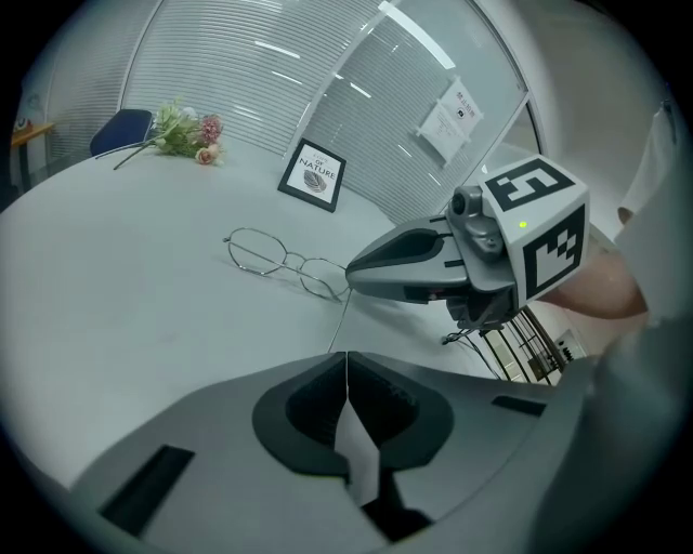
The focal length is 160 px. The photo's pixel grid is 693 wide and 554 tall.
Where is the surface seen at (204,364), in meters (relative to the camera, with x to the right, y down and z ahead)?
(-0.093, 0.059, 0.078)

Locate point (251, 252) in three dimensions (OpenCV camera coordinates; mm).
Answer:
(-108, -24, 172)

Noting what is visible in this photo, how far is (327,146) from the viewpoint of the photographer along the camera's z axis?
0.712 meters

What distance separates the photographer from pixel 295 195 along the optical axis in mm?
361

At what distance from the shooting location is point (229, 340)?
0.325ft

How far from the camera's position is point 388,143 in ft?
2.467

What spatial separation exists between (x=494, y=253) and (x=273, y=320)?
17.4cm

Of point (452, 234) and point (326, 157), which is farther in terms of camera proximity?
point (326, 157)

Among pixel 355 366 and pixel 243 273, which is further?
pixel 243 273

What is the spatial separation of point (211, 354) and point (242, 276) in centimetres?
7.9

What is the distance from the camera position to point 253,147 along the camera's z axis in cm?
58.4

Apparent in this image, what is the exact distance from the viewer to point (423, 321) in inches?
10.27

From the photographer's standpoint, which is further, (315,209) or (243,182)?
(315,209)

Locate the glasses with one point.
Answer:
[293,261]

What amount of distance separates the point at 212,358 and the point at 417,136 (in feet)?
3.899

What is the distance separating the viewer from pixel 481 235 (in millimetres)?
92

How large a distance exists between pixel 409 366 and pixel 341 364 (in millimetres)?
42

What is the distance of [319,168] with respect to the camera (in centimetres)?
40.9
